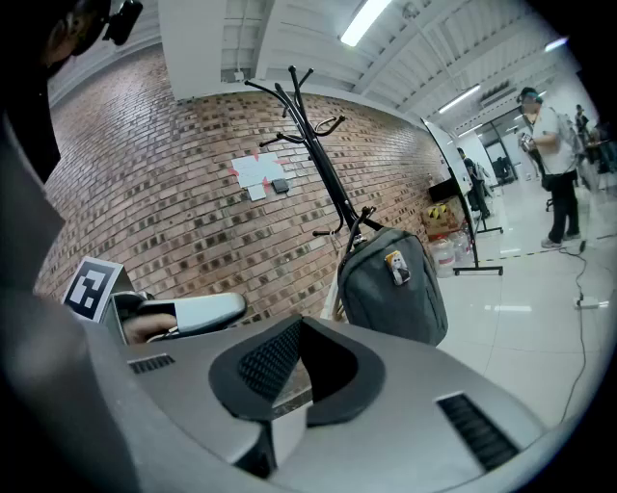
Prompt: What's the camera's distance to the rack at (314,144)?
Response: 419 mm

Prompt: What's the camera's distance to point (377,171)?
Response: 1181 mm

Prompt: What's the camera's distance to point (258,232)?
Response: 760 mm

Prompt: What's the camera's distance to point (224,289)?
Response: 663 mm

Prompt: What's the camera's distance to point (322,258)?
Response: 881 mm

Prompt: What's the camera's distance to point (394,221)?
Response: 1180 mm

